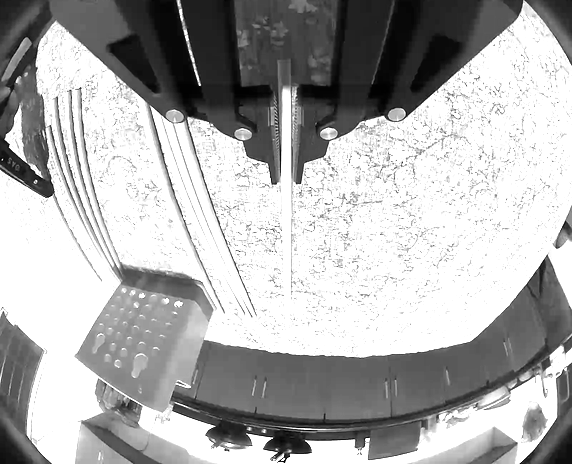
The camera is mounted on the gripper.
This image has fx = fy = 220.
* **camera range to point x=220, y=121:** 6.8 cm.
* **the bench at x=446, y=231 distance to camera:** 13.8 cm.
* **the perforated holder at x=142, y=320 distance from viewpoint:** 17.5 cm.
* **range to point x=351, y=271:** 17.6 cm.
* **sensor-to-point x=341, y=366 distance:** 107.9 cm.
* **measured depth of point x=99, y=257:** 22.7 cm.
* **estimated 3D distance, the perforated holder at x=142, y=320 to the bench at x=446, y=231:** 28.5 cm.
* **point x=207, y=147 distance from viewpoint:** 12.4 cm.
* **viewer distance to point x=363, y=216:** 14.2 cm.
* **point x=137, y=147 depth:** 12.6 cm.
